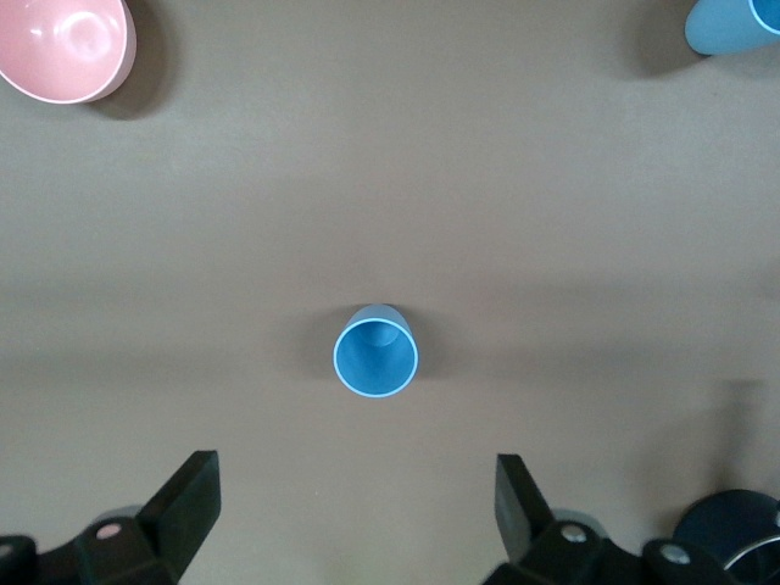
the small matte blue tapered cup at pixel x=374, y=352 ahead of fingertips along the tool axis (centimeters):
36.0
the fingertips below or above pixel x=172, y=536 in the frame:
above
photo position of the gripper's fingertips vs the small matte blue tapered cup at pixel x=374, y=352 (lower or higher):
lower
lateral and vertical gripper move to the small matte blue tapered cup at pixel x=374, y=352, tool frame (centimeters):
left by 0.6 and down by 4.7
